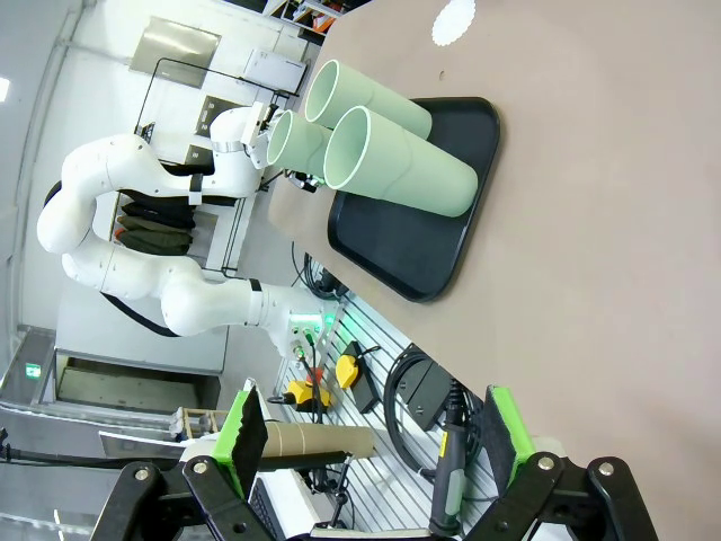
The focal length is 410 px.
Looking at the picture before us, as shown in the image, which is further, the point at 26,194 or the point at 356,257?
the point at 26,194

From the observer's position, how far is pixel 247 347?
3.344 meters

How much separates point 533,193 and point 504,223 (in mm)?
46

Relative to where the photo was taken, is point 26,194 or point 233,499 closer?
point 233,499

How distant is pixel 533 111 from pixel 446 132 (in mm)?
124

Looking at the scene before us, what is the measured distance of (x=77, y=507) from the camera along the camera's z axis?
2.412m

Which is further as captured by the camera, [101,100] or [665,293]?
[101,100]

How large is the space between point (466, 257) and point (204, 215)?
3.125 metres

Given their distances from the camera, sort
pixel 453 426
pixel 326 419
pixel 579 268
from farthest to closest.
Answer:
1. pixel 326 419
2. pixel 453 426
3. pixel 579 268

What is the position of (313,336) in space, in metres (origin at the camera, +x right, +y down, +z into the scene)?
(-0.077, 0.115, 0.874)

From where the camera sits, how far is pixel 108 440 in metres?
0.702

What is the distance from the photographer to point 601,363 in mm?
295

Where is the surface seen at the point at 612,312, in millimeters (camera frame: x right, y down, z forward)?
(216, 25, 290)

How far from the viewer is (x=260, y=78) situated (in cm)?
294.2

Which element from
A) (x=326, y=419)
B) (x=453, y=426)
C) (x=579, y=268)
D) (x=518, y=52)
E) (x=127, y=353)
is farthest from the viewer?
(x=127, y=353)

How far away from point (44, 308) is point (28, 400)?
0.852 metres

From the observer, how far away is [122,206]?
279.8 cm

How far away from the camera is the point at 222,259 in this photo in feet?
11.276

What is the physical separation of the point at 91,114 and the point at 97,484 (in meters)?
2.962

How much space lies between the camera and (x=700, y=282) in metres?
0.222

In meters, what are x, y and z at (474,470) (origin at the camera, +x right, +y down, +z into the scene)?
(0.174, 0.261, 0.512)

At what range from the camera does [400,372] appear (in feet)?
2.104

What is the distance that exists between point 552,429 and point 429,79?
0.483 m
